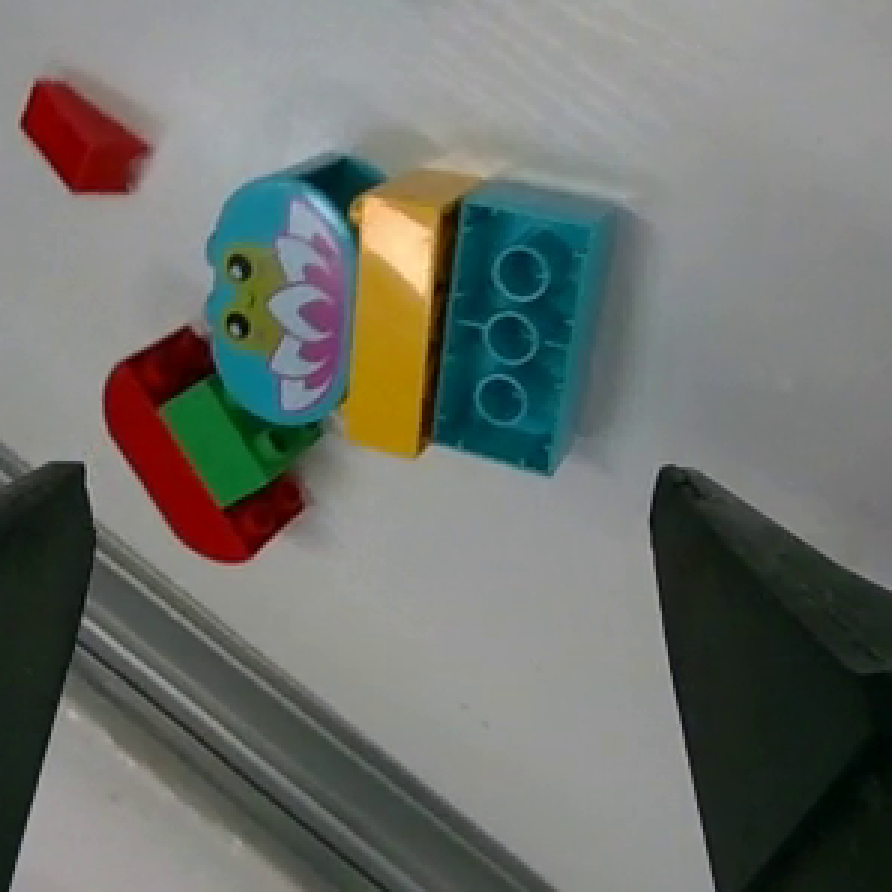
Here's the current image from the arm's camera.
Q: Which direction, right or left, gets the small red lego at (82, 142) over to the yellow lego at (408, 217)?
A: right
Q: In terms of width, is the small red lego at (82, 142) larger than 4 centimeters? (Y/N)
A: N
